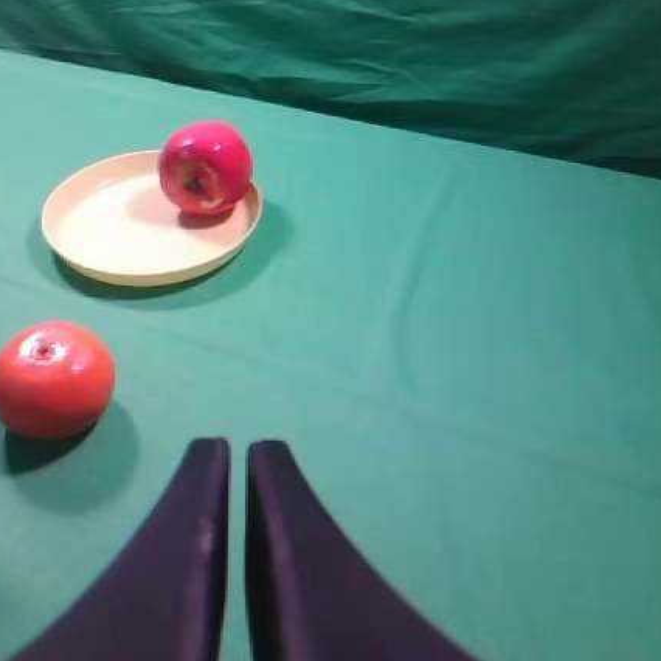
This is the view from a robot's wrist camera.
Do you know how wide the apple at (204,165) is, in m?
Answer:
About 0.077 meters
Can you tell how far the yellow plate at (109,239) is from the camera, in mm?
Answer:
About 652 millimeters
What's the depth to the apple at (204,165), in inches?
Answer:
About 24.5 inches
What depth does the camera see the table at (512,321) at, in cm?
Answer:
About 56.7 centimeters
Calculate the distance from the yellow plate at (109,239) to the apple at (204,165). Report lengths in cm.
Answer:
About 10.3 centimeters
